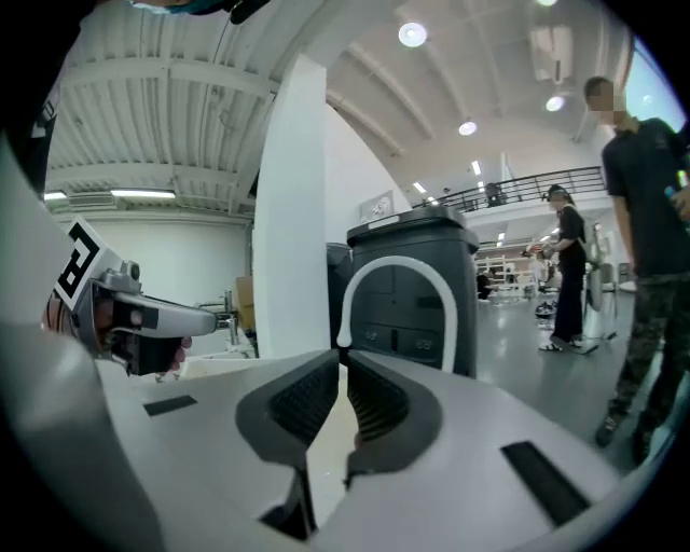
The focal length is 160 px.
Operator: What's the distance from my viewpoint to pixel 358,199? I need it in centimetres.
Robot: 219 cm
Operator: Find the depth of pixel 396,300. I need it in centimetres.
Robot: 60 cm
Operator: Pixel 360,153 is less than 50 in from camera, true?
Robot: no
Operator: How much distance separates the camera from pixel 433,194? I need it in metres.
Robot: 4.90 m
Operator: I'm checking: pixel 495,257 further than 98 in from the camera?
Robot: yes
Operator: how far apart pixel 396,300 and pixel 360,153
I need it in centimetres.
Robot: 272 cm
